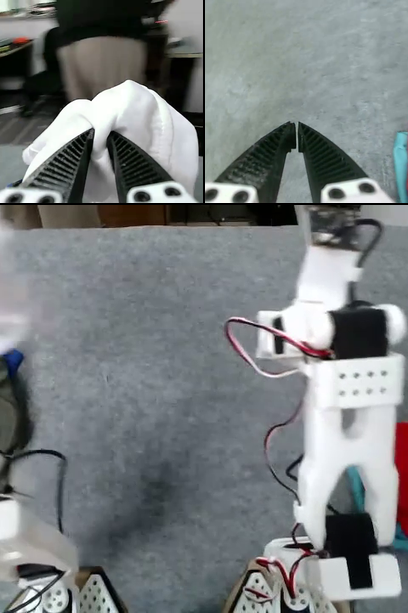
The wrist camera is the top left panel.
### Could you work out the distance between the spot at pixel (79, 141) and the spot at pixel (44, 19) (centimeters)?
~203.1 cm

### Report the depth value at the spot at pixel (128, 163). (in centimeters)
~9.5 cm

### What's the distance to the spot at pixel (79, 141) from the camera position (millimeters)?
~118 mm

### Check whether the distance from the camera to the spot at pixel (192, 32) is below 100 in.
Yep

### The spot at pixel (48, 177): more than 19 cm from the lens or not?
Nope

